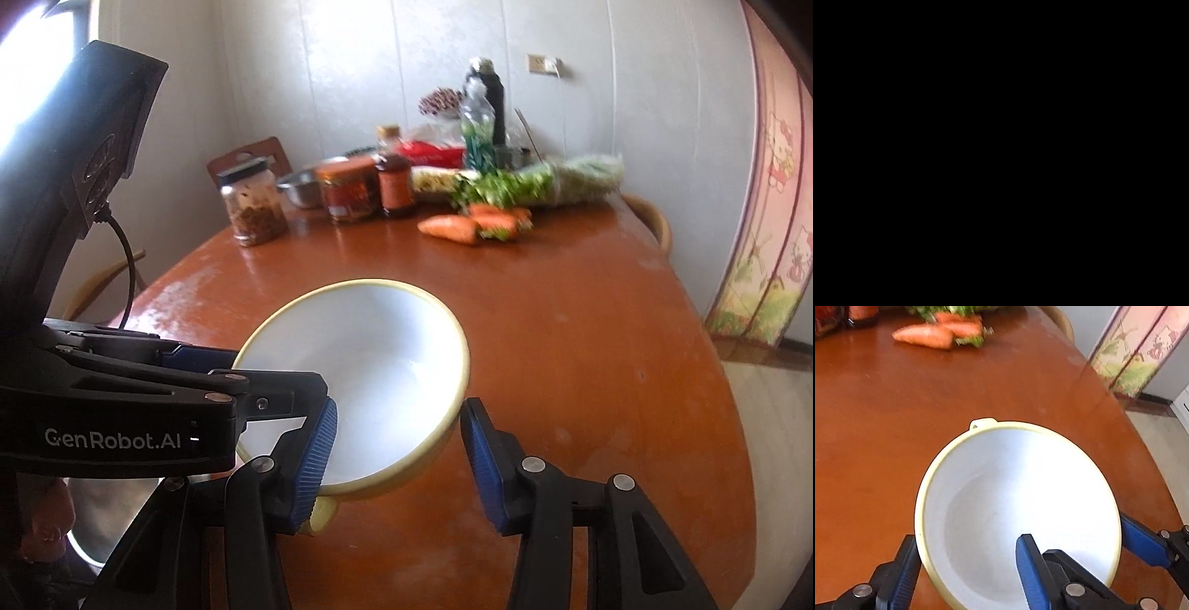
does the spot at pixel x=1165, y=540 sit closer to the lens than the spot at pixel x=1070, y=311 does
A. No
B. Yes
B. Yes
does the white bowl at x=1014, y=496 sit closer to the lens than the spot at pixel x=884, y=324 does
A. No
B. Yes
B. Yes
does the spot at pixel x=1176, y=407 sit closer to the lens than the spot at pixel x=1100, y=500 does
A. Yes
B. No
B. No
does the spot at pixel x=921, y=430 sit closer to the lens than the spot at pixel x=962, y=498 does
A. No
B. Yes
A. No
Please estimate how far the white bowl at x=1014, y=496 lies from the spot at pixel x=1070, y=311.
A. 149 centimetres
B. 210 centimetres
C. 106 centimetres
A. 149 centimetres
